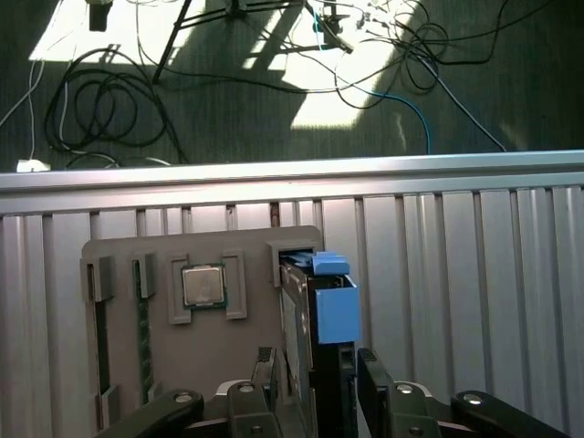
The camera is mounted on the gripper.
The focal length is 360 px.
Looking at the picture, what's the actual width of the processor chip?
1.3 inches
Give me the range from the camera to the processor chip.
12.0 inches
